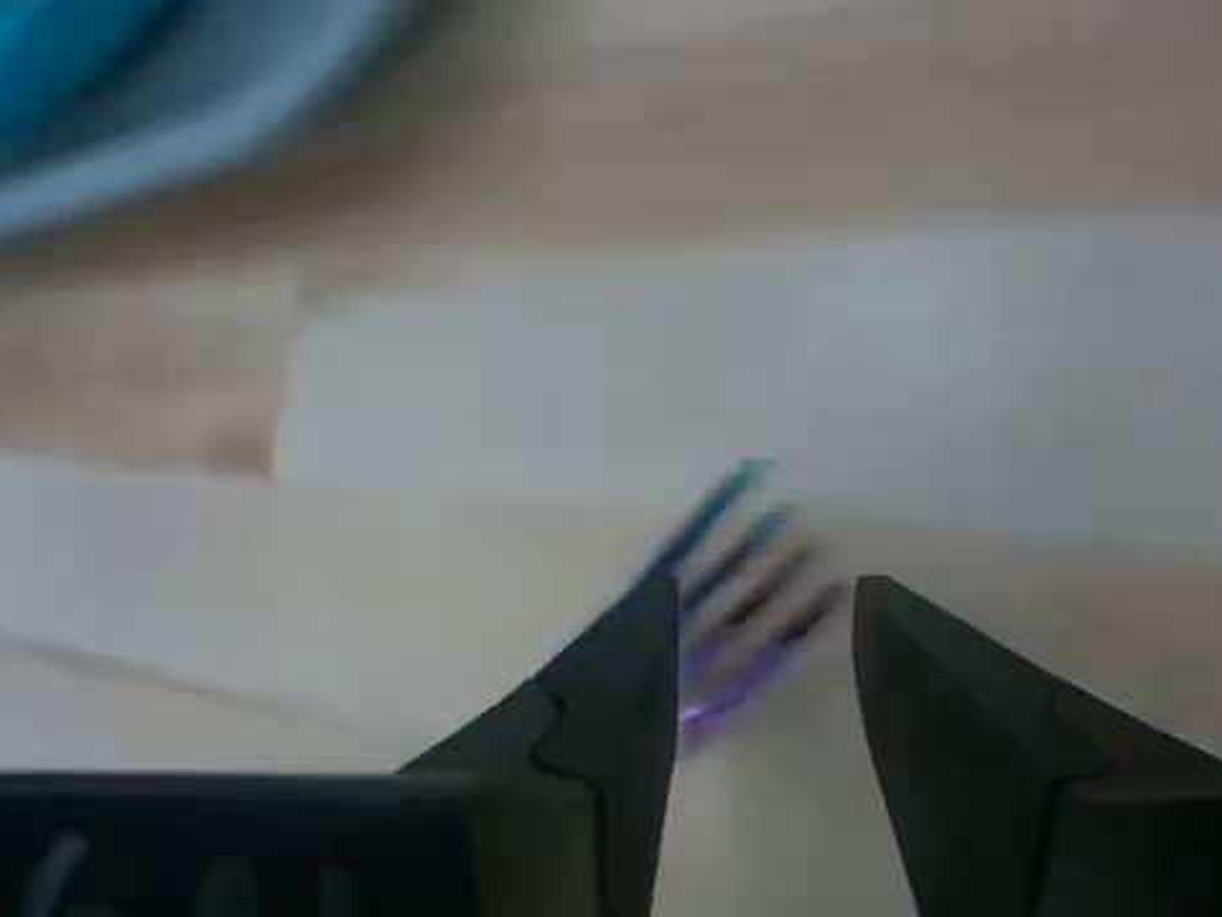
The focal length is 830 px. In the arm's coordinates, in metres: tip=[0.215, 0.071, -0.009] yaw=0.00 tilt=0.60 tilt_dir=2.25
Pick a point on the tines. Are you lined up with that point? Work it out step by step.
Tines: at (742, 566)
Going straight down, the gripper lands at: (812, 597)
Error right in the picture ~ -0.011 m
Error up in the picture ~ 0.005 m
Picture right, in the arm's axes = (cos(yaw), sin(yaw)) = (cos(0.00), sin(0.00)) = (1.000, 0.000)
Picture up, in the arm's axes = (-sin(yaw), cos(yaw)) = (0.000, 1.000)
Move = error right * picture right + error up * picture up = -0.011 * (1.000, 0.000) + 0.005 * (0.000, 1.000) = (-0.011, 0.005) m
New position = tip + move = (0.215, 0.071) + (-0.011, 0.005) = (0.204, 0.076) m
Length of the move = sqrt((-0.011)**2 + 0.005**2) = 0.012 m
Lined up (within 0.02 m)? 0.012 < 0.02, so yes
